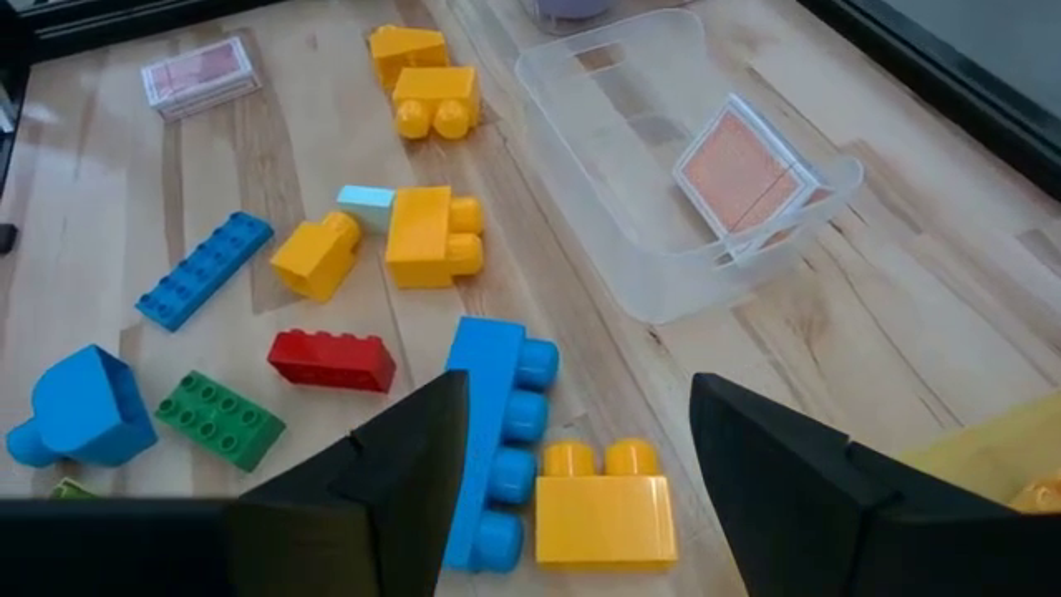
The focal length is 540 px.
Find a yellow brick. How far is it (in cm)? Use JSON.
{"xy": [315, 257], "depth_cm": 34.3}
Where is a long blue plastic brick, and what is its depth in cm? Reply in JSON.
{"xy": [168, 305], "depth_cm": 35.0}
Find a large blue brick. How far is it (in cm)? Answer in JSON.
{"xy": [90, 428], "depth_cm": 28.6}
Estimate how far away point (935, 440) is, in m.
0.285
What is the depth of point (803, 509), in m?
0.069
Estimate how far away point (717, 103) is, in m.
0.443
